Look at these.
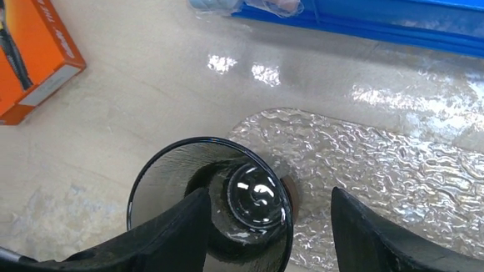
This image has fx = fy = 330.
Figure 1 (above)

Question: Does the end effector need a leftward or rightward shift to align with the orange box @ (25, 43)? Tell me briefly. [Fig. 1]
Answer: From what I can see, left.

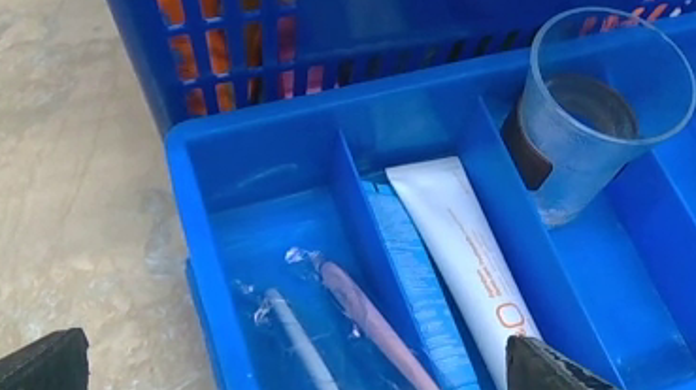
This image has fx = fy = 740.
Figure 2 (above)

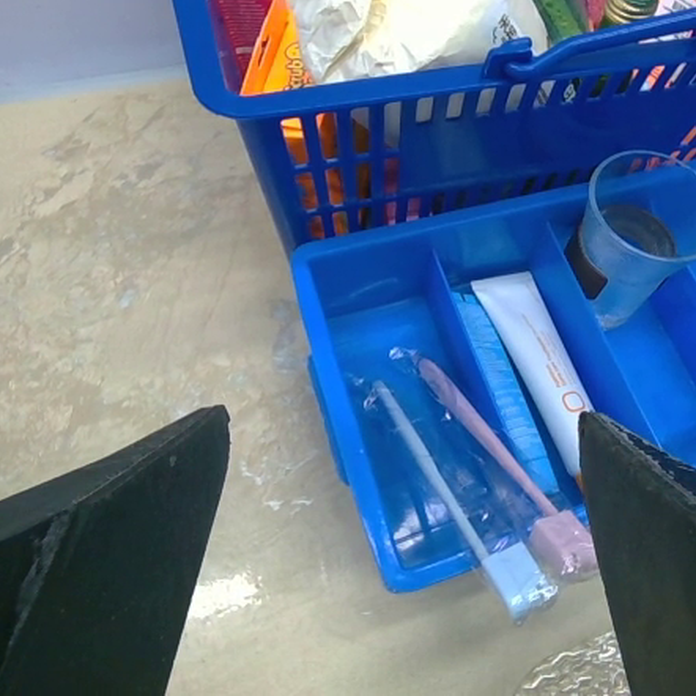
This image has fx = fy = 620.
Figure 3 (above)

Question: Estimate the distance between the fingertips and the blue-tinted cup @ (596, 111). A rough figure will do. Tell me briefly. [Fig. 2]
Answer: About 30 cm.

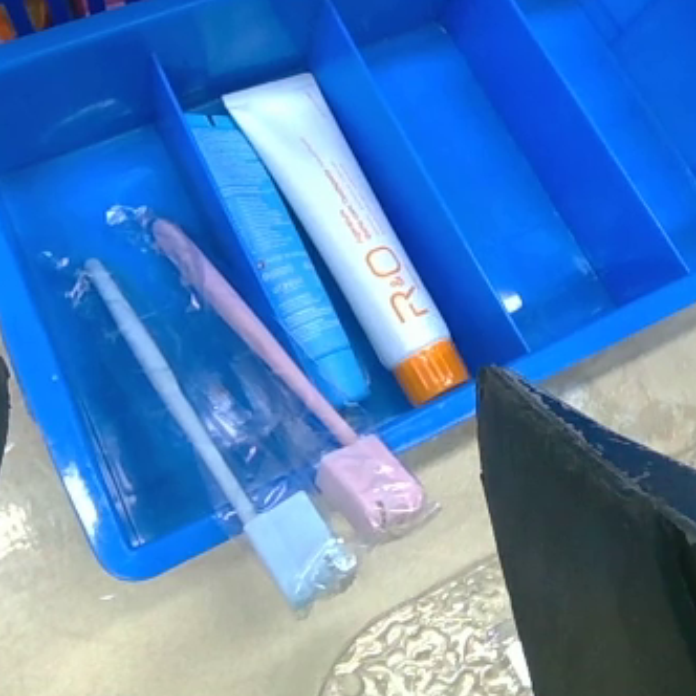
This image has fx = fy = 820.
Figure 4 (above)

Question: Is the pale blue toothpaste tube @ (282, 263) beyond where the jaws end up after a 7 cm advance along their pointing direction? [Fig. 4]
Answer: Yes.

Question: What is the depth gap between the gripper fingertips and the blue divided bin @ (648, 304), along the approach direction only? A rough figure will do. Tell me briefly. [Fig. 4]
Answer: That'd be 10 cm.

